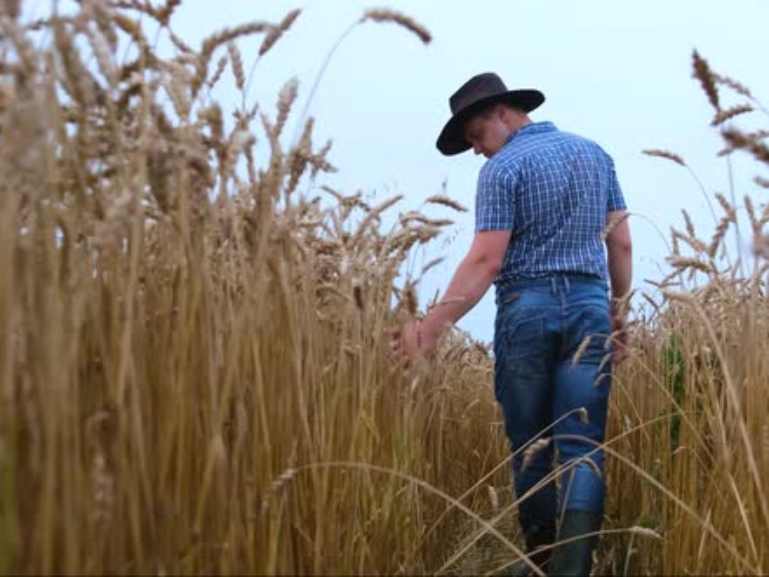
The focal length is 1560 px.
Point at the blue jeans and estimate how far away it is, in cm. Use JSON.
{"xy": [554, 390], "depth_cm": 499.8}
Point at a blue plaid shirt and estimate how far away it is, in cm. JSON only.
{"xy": [548, 202], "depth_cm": 491.4}
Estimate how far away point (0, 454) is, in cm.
278.0
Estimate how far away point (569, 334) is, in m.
4.915
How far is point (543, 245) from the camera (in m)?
4.930
